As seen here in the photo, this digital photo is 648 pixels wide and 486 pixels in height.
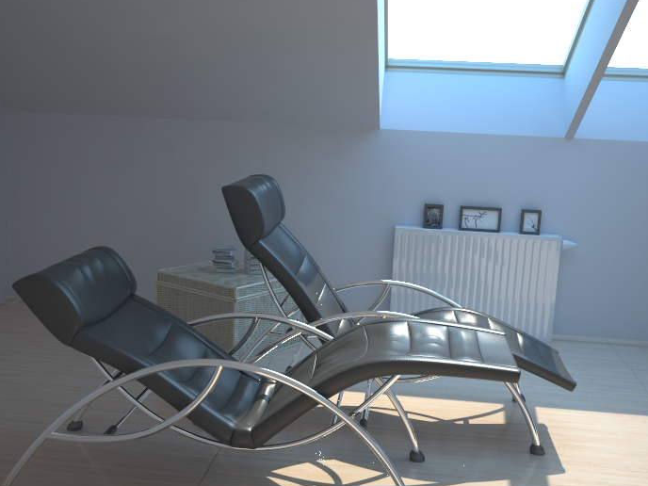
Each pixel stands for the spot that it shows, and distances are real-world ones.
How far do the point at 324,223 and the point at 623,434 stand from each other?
273 cm

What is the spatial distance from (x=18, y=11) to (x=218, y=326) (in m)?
2.29

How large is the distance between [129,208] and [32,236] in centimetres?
84

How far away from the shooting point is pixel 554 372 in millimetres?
4167

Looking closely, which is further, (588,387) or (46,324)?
(588,387)

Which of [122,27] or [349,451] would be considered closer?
[349,451]

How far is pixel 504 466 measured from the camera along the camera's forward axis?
13.0 feet

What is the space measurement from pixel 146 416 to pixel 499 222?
9.94 feet

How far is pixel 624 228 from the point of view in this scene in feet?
20.0

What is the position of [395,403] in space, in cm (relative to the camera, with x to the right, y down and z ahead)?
(34, 77, 397)

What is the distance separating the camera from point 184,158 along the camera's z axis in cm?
637

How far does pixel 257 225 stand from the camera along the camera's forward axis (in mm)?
4158

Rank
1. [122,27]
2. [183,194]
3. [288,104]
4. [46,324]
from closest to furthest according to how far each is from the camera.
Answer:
[46,324] < [122,27] < [288,104] < [183,194]

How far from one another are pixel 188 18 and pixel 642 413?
3.52 m

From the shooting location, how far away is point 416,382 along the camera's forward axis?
514cm

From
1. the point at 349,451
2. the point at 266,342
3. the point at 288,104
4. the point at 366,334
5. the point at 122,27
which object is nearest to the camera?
the point at 366,334

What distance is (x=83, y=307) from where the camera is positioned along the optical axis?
3.39 metres

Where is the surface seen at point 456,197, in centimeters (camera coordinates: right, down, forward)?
(98, -34, 620)

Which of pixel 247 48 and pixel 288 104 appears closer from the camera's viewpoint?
pixel 247 48

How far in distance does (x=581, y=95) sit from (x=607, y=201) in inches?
37.0

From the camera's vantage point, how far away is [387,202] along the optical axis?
626 cm

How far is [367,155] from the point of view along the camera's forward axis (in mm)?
6220

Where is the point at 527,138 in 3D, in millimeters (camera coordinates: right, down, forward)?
(1474, -751, 6080)
